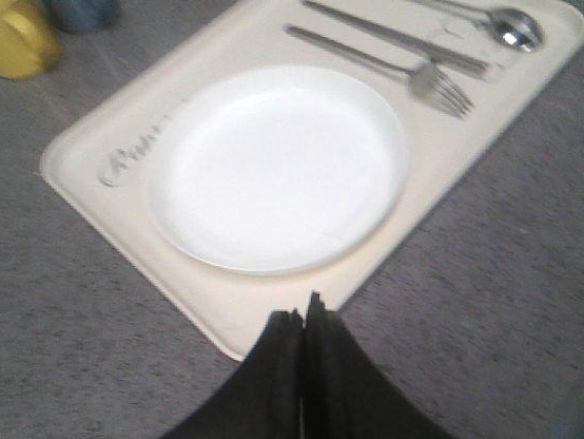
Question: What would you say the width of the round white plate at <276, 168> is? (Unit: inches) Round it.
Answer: Approximately 7 in.

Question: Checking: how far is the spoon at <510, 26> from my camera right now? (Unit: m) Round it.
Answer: Approximately 0.42 m.

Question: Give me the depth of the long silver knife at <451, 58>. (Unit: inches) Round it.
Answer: Approximately 16 in.

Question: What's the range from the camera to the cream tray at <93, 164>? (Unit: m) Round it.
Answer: Approximately 0.40 m.

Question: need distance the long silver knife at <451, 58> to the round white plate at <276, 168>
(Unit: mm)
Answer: Approximately 169 mm.

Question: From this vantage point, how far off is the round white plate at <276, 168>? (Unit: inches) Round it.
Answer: Approximately 15 in.

